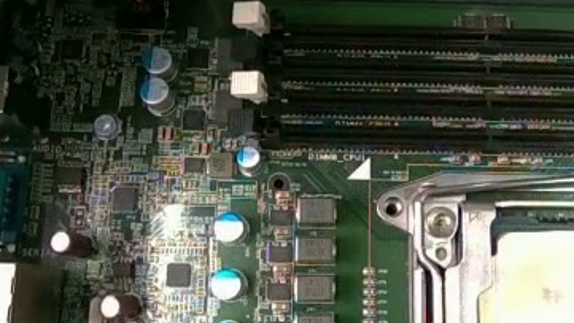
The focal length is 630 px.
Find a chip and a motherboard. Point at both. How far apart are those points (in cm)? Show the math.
Chip: at (314, 290), depth ~ 16.6 cm
Motherboard: at (244, 299), depth ~ 17.1 cm
Gap in the image plane ~ 2.0 cm
Depth gap = 17.1 - 16.6 = 0.5 cm
Total distance = sqrt(gap in the image plane**2 + depth gap**2) = sqrt(2.0**2 + 0.5**2) = 2.1 cm
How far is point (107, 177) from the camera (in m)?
0.18
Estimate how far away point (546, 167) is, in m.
0.18
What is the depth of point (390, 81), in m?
0.18
